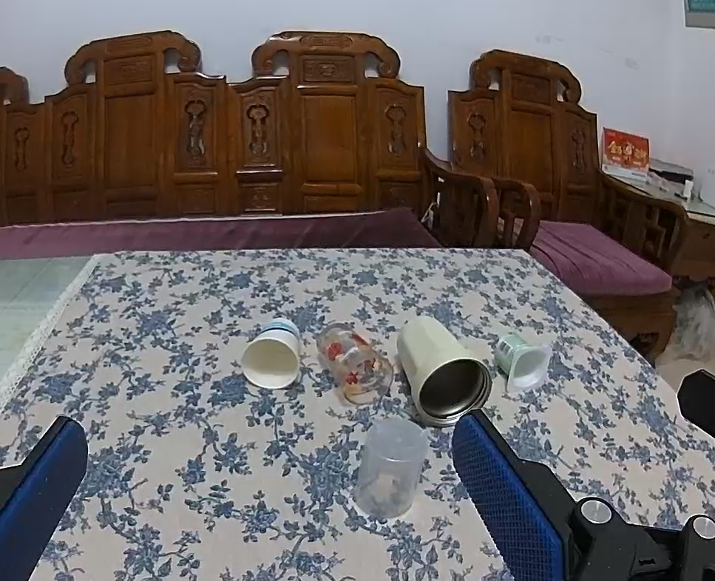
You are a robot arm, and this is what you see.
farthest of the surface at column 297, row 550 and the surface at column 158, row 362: The surface at column 158, row 362.
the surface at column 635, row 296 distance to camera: 1.23 m.
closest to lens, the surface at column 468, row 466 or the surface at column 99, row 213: The surface at column 468, row 466.
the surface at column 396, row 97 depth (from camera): 1.54 m.
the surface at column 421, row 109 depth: 1.57 m.
